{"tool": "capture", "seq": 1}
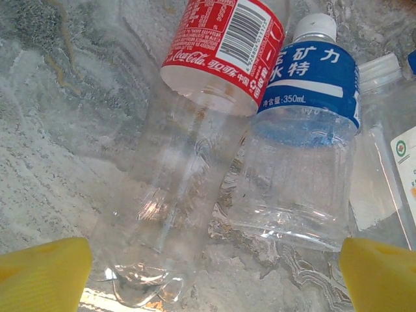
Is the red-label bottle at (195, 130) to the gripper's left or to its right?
Left.

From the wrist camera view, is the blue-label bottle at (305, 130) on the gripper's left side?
No.

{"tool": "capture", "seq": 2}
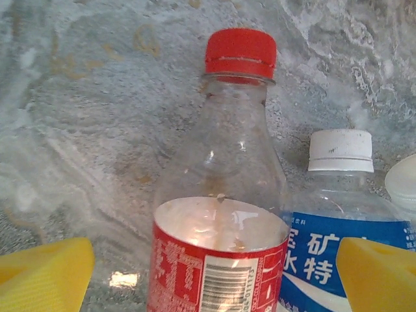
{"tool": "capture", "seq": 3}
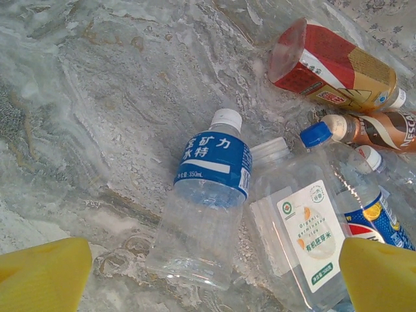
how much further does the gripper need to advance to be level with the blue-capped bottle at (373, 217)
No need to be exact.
14 cm.

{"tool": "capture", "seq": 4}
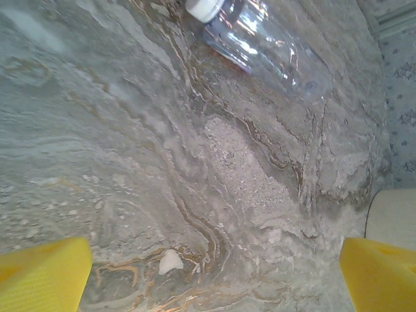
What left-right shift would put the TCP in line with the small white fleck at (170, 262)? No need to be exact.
Left 3 cm.

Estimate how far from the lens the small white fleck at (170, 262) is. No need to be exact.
20 cm.

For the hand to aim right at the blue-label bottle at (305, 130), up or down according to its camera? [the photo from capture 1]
Up.

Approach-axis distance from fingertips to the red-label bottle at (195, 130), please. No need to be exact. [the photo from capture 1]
11 cm.

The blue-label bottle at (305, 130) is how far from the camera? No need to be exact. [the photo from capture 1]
14 cm.

